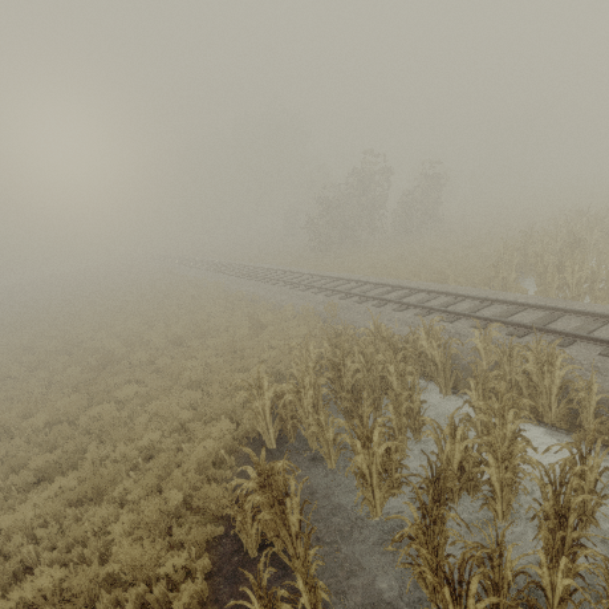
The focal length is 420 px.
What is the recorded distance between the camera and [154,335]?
64.9ft

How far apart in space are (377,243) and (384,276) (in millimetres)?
12631

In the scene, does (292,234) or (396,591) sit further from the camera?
(292,234)

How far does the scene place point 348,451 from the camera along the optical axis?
8686mm

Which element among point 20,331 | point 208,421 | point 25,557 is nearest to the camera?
point 25,557

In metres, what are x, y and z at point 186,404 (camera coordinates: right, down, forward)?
(-3.22, 2.80, 12.03)

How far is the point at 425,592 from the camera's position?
481 centimetres

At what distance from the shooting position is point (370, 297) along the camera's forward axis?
16990 mm

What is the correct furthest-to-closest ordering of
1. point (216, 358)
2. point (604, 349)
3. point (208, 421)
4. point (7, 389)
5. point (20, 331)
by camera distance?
1. point (20, 331)
2. point (7, 389)
3. point (216, 358)
4. point (208, 421)
5. point (604, 349)

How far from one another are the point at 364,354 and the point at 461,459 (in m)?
4.32

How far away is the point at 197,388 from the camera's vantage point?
13.5 m

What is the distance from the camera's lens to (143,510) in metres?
7.90

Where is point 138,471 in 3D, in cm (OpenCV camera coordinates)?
(-352, 362, 931)

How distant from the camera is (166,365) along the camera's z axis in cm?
1499

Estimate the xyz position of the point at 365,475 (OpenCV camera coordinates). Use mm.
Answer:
(975, 2709, 6440)

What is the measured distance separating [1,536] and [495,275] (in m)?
16.4

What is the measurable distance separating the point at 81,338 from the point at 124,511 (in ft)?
53.4

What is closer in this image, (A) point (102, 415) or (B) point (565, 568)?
(B) point (565, 568)

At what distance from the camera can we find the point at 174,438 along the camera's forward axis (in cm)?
1011

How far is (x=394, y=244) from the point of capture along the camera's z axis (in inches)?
1221

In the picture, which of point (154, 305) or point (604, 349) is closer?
point (604, 349)

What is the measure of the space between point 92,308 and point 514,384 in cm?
2956
